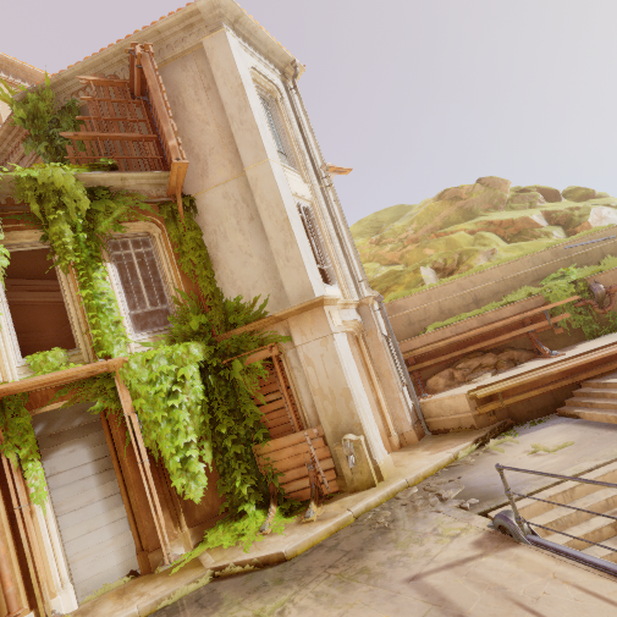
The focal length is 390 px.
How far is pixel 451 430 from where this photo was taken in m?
10.7

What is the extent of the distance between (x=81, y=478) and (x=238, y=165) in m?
8.28

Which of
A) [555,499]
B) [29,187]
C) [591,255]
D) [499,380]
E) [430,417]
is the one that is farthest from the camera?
[591,255]

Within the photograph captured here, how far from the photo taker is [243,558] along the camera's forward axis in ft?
23.0

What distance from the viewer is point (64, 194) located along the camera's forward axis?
945cm

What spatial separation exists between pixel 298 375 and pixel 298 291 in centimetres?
209

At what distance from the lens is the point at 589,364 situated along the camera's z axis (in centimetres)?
987

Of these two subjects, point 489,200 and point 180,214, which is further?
point 489,200

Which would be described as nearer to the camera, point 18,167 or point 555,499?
point 555,499

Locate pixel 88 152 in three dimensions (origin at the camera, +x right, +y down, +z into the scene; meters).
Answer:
(-5.43, -3.85, 10.38)

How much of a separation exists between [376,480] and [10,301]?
11.5 m

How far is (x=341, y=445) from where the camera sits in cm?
872

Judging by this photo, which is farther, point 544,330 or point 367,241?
point 367,241

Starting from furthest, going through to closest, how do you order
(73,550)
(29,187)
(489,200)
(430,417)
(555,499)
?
(489,200) → (430,417) → (29,187) → (73,550) → (555,499)

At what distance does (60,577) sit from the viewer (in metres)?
7.74

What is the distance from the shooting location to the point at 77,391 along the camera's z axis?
341 inches

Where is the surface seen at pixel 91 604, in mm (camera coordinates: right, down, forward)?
(-4234, 5804, 7611)

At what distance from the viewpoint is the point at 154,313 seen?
15680mm

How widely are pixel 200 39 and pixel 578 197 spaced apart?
25850mm

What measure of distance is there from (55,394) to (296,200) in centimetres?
763

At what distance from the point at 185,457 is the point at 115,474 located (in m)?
1.48

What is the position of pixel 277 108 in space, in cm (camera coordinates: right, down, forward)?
(-92, -632, 1292)

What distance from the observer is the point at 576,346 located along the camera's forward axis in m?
11.8
